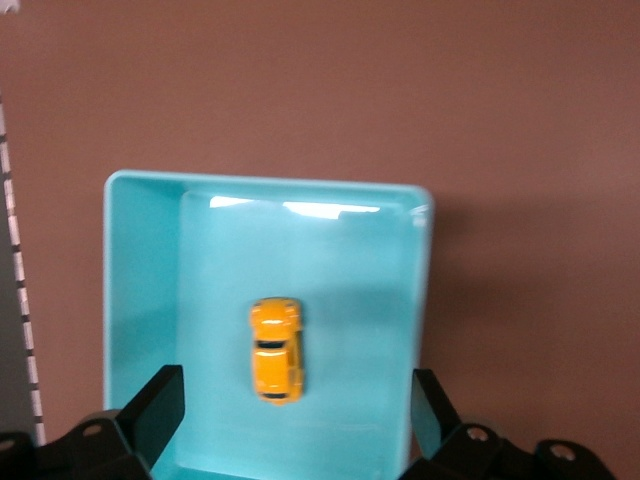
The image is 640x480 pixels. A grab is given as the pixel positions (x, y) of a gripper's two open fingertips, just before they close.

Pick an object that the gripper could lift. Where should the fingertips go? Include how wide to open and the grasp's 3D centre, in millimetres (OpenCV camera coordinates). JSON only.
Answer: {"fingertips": [[250, 346], [312, 348]], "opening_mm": 62, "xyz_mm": [-42, 102, 383]}

